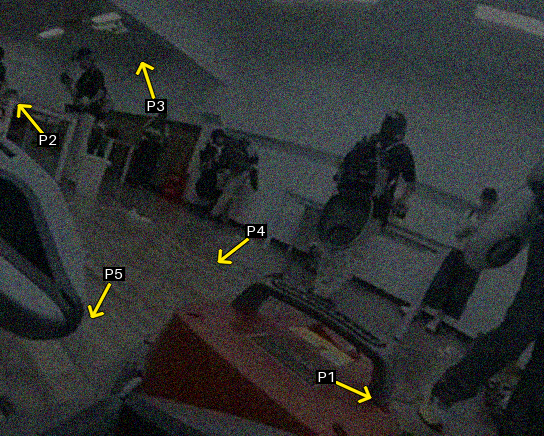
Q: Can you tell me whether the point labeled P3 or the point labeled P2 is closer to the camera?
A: The point labeled P2
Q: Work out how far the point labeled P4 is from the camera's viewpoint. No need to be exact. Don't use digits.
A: Two hundred forty-one centimetres
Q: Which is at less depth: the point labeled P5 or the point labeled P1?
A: The point labeled P1
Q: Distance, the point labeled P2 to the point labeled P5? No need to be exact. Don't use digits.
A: Two hundred fifty-three centimetres
